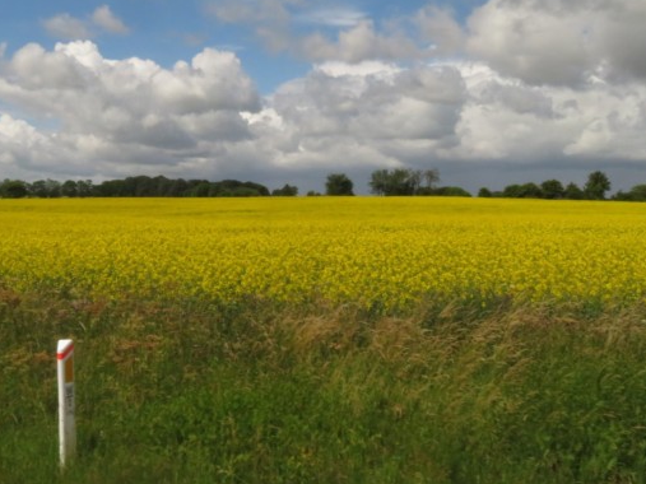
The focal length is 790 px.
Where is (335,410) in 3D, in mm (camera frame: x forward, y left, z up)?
(6001, -90, -1265)

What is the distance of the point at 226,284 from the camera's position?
12.7 meters

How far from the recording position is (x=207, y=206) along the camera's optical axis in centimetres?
4474

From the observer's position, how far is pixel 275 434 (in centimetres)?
564

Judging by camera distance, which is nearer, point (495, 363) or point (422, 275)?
point (495, 363)

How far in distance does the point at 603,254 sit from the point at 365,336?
10377 millimetres

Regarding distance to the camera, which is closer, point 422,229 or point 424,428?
point 424,428

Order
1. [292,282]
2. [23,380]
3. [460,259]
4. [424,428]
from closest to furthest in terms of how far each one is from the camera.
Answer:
[424,428], [23,380], [292,282], [460,259]

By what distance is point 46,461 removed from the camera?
519cm

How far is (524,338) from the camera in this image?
26.7 ft

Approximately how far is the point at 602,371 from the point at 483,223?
80.7 ft

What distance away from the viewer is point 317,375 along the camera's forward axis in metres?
6.95

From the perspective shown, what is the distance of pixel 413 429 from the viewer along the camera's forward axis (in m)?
5.76

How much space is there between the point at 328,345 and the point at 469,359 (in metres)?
1.38

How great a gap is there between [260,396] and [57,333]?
337 cm

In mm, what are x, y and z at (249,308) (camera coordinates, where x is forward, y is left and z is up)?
(9310, 878, -789)

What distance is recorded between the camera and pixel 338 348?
767 centimetres

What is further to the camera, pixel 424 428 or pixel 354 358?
pixel 354 358

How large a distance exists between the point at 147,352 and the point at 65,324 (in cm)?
179

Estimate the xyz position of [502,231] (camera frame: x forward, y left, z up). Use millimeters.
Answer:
(25969, -5828, 368)

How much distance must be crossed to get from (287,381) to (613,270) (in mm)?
9699

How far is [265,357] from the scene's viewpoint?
7.55m

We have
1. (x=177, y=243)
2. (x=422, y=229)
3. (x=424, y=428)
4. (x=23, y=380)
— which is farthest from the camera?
(x=422, y=229)
